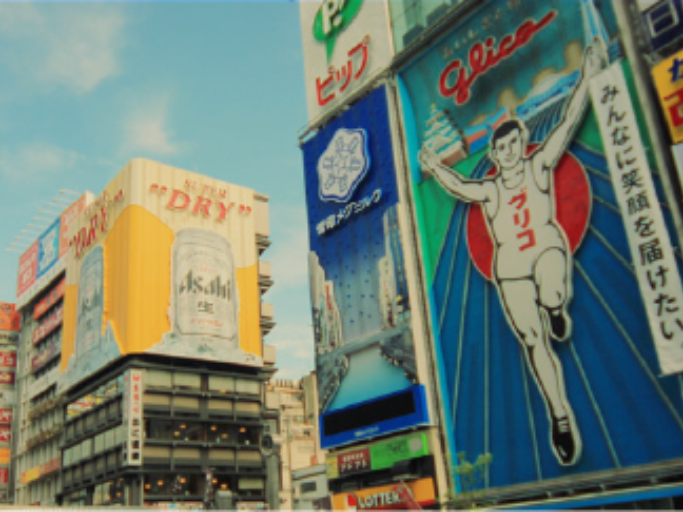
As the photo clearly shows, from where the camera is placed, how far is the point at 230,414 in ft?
251

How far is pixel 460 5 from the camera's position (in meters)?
44.4

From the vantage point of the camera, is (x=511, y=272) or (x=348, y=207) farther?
(x=348, y=207)

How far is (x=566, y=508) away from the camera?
114ft

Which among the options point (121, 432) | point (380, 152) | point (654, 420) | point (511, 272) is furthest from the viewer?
point (121, 432)

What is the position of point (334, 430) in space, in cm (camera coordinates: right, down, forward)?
(-46, 1022, 4667)

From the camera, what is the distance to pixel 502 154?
1592 inches

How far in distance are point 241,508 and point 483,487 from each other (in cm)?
2370

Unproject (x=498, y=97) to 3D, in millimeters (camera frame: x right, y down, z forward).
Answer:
(8070, -8161, 41565)

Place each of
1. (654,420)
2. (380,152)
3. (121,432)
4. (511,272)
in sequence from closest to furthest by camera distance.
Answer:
(654,420), (511,272), (380,152), (121,432)

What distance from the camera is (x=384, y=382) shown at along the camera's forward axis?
44.5m

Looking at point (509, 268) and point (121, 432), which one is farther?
point (121, 432)

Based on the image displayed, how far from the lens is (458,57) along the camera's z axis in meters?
44.6

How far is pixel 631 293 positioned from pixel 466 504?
12121 mm

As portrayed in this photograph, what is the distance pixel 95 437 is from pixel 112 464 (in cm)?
534

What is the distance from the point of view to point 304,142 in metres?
55.5

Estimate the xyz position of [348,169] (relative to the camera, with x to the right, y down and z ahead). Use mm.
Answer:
(428, -5442, 50336)

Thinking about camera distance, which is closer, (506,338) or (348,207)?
(506,338)

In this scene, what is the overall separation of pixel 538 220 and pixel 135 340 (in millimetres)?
44504

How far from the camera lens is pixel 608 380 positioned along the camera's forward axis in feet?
113

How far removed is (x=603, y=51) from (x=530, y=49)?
488cm

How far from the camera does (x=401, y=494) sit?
40.6 m

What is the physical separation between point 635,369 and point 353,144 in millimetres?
23633
